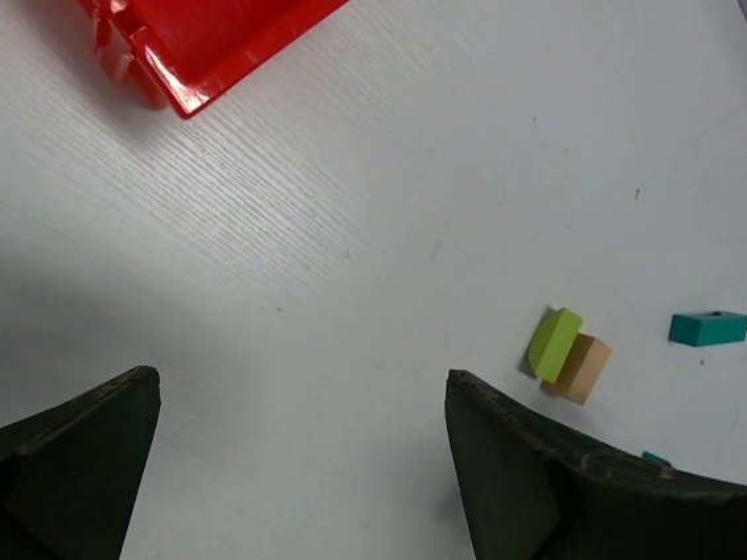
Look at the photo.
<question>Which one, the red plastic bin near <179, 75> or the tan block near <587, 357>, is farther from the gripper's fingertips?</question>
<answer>tan block</answer>
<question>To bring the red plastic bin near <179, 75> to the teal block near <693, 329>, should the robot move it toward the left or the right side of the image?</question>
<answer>right</answer>
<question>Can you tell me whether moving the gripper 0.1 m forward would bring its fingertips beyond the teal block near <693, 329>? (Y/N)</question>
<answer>N</answer>
